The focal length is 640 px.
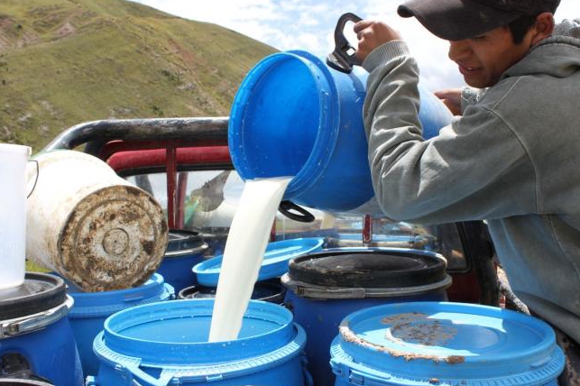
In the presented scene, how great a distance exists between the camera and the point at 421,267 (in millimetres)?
2340

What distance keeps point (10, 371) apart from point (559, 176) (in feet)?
5.48

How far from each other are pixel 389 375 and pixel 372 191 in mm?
842

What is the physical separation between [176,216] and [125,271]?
1.78 meters

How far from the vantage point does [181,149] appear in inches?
178

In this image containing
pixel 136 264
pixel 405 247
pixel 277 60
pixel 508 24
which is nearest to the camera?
pixel 508 24

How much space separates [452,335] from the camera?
1767mm

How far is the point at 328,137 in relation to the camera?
2028 millimetres

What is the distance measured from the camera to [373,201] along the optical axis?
2286 mm

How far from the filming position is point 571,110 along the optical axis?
1573 mm

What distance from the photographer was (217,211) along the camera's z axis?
461 cm

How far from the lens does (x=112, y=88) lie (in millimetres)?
73193

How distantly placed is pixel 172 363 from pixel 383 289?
0.76 meters

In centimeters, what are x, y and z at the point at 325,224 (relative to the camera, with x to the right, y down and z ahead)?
(22, 19, 400)

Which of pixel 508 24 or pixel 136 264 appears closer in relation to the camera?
pixel 508 24

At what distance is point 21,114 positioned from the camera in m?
61.2

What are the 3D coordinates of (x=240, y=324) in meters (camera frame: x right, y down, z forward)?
(-0.17, 0.45, 2.23)

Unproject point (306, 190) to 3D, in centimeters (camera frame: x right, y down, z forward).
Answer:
(5, -1, 215)

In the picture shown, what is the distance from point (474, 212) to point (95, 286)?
1.64 m

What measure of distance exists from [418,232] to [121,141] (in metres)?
2.32

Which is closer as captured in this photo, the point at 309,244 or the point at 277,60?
the point at 277,60

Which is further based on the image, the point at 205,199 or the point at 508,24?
the point at 205,199

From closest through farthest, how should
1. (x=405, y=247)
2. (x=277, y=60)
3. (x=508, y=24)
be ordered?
(x=508, y=24) → (x=277, y=60) → (x=405, y=247)
